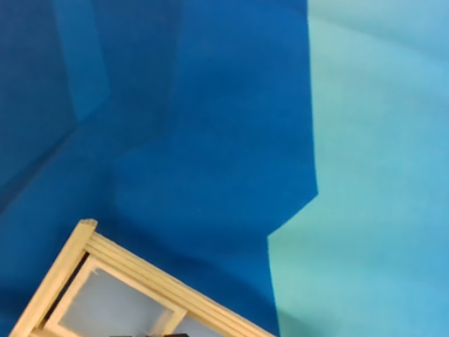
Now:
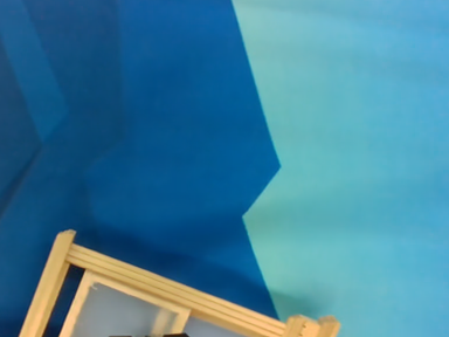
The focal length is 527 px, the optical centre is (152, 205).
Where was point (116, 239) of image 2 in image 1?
[135, 233]
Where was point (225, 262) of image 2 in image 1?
[239, 276]
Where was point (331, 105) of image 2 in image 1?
[384, 142]
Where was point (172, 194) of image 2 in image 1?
[201, 201]
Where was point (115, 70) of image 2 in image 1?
[168, 63]
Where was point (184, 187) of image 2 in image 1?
[214, 196]
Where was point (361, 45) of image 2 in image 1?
[432, 85]
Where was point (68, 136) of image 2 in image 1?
[106, 122]
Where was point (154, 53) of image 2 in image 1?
[213, 52]
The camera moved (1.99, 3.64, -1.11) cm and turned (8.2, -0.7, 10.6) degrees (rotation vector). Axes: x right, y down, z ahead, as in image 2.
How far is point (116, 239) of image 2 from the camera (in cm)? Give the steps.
In image 1: (135, 233)
Lens distortion: small
With the camera's turn undone = (135, 233) rotated by (-8.2, 0.7, -10.6) degrees = (154, 311)
Shift in y = 311 - 239 = 72 px
Pixels from centre = 311 - 205 = 106 px
Depth = (focal length · move down - pixels from centre · move ahead) / shift = (527 · 3.64 - 106 · (-1.11)) / 72 = (1918.28 - (-117.66)) / 72 = 2035.94 / 72 = 28.3 cm
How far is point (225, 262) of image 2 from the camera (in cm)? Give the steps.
In image 1: (239, 276)
Lens distortion: small
With the camera's turn undone = (239, 276) rotated by (-8.2, 0.7, -10.6) degrees = (267, 336)
Shift in y = 336 - 262 = 74 px
Pixels from centre = 336 - 205 = 131 px
Depth = (focal length · move down - pixels from centre · move ahead) / shift = (527 · 3.64 - 131 · (-1.11)) / 74 = (1918.28 - (-145.41)) / 74 = 2063.69 / 74 = 27.9 cm
